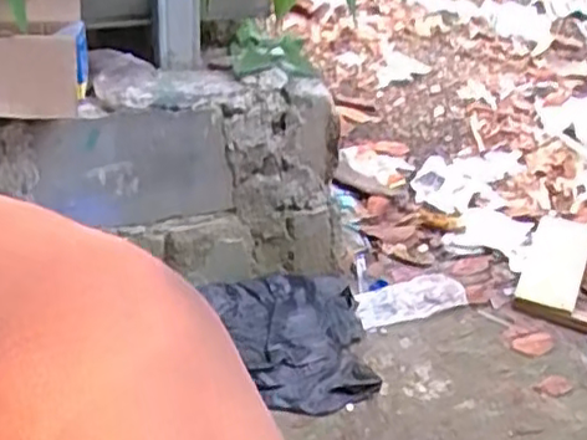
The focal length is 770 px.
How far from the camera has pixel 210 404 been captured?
0.550 feet

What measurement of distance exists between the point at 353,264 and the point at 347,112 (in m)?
0.626

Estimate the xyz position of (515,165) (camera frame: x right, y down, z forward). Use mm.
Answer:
(565, -138, 1990)

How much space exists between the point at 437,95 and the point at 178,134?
1.172 meters

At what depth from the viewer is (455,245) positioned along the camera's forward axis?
1643 millimetres

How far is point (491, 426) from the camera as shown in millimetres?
1184

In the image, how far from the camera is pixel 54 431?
0.502ft

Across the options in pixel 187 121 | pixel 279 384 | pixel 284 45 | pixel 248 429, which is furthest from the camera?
pixel 284 45

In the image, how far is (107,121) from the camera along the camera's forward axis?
119.9 cm

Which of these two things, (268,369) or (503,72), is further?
(503,72)

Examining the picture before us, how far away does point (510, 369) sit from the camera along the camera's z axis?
1.296m

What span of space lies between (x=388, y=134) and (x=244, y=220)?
0.755 m

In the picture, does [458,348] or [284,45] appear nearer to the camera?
[458,348]

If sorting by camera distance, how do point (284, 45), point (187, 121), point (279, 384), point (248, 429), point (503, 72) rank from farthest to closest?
1. point (503, 72)
2. point (284, 45)
3. point (187, 121)
4. point (279, 384)
5. point (248, 429)

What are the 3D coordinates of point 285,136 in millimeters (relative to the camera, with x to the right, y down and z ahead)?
(-15, -151, 1395)

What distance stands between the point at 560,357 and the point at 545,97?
1.201 m

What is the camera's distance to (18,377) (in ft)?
0.519

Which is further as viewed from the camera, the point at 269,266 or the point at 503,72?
the point at 503,72

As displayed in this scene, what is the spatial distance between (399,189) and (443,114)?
0.430 m

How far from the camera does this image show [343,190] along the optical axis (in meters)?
1.771

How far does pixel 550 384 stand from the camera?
126.5cm

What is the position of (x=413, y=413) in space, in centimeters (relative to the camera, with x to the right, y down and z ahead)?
(18.4, 29.7, 119.5)

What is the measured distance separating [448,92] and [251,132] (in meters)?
1.105
